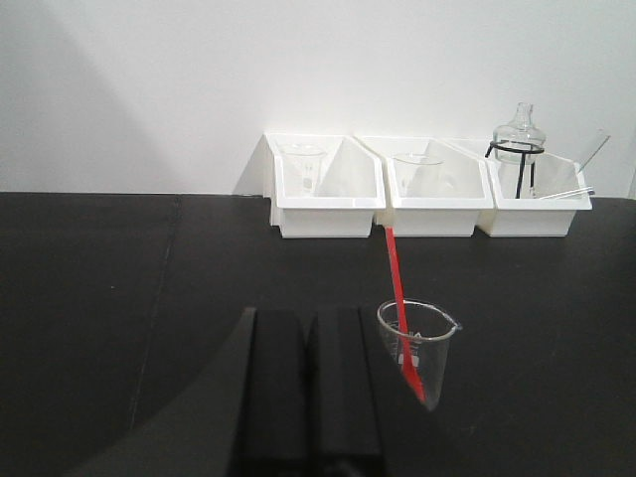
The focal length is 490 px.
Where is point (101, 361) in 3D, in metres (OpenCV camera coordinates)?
(-0.167, 0.119, 0.409)

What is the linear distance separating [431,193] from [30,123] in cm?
63.3

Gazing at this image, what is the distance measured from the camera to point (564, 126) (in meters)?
0.943

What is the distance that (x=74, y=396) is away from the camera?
14.54 inches

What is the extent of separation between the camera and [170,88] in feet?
2.598

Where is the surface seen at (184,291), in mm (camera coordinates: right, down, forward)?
(-128, 79, 525)

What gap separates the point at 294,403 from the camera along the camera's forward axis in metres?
0.087

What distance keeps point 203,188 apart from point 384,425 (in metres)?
0.803

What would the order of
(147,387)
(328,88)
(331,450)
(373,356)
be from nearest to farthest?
(331,450) < (373,356) < (147,387) < (328,88)

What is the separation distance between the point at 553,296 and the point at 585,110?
530mm

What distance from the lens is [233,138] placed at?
836 millimetres

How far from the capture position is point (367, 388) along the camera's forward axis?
0.087 m

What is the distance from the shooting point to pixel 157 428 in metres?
0.073

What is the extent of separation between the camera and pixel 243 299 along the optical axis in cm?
51.7

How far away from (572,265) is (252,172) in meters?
0.513

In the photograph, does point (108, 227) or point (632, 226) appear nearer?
point (108, 227)

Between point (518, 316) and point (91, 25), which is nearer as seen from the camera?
point (518, 316)

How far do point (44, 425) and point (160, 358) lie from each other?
99 millimetres

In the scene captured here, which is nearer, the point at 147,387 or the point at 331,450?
the point at 331,450

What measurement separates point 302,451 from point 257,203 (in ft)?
2.471

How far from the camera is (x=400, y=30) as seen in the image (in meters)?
0.828

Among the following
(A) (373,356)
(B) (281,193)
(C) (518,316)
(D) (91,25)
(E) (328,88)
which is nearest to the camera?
(A) (373,356)

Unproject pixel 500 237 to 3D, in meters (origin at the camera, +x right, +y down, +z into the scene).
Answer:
(0.297, 0.030, 0.748)
